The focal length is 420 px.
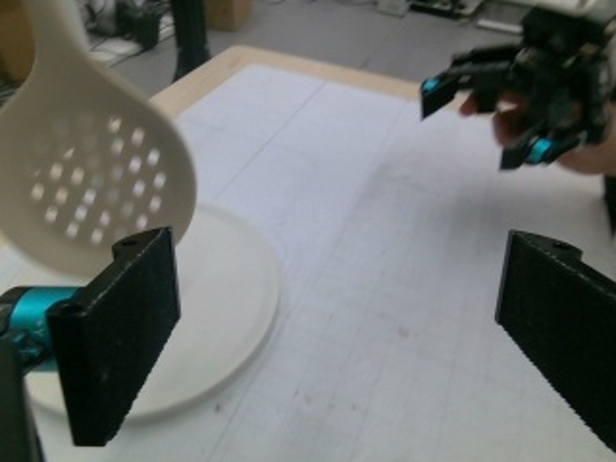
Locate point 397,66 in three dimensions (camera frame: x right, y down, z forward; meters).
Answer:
(0.515, -0.950, 2.420)

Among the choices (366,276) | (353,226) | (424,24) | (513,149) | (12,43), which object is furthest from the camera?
(424,24)

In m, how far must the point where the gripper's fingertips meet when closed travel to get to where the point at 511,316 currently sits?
0.045

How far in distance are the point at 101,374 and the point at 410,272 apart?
0.326 m

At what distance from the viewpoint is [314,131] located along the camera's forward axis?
1.740ft

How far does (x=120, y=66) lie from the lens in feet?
6.782

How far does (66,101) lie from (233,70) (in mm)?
507

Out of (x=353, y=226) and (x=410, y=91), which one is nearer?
(x=353, y=226)

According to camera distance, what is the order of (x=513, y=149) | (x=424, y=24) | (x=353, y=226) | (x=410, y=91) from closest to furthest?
(x=513, y=149)
(x=353, y=226)
(x=410, y=91)
(x=424, y=24)

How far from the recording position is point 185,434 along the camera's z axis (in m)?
0.256

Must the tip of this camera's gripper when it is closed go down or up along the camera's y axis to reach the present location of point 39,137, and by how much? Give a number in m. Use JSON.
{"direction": "up", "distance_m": 0.054}

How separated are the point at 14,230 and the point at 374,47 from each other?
2741 millimetres

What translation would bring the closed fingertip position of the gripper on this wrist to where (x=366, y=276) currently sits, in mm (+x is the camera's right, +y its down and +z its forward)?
(44, 32, 249)

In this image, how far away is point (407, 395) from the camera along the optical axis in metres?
0.287

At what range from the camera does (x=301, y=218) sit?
0.410 meters

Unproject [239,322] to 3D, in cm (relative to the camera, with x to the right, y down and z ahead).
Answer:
(-5.0, 6.7, 30.5)

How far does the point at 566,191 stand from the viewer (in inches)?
18.70

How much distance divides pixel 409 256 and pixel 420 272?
0.020m

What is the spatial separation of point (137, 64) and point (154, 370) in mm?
2187

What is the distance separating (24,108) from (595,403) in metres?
0.241

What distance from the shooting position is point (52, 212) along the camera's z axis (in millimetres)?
218

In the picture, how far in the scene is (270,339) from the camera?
12.19 inches

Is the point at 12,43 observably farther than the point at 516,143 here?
Yes

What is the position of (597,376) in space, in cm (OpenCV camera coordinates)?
(5.1, 2.5, 7.4)

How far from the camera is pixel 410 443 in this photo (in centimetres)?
26.4

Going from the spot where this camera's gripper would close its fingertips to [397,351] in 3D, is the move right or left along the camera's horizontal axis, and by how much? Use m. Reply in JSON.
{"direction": "right", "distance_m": 0.060}

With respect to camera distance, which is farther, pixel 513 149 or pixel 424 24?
pixel 424 24
